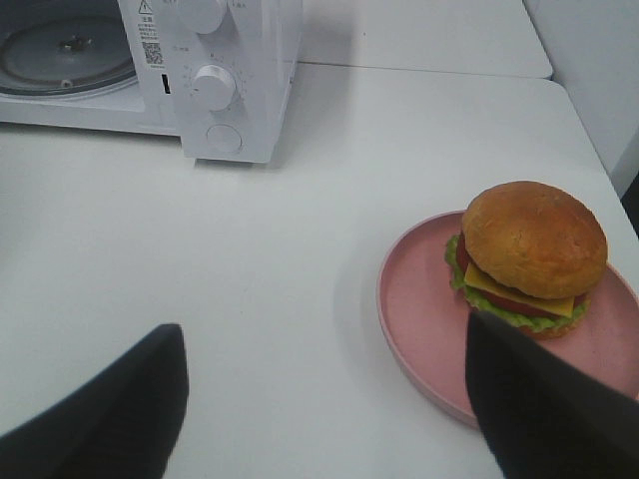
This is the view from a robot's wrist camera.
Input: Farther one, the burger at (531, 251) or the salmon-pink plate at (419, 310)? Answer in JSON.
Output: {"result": "salmon-pink plate"}
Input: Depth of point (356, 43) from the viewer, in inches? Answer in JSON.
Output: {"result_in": 29}
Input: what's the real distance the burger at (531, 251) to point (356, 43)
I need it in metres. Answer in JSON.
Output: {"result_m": 0.50}
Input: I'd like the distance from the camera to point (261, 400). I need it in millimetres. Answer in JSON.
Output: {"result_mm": 367}
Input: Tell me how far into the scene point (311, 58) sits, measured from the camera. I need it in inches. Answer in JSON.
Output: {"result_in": 28}
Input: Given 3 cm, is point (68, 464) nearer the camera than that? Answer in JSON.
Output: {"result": false}
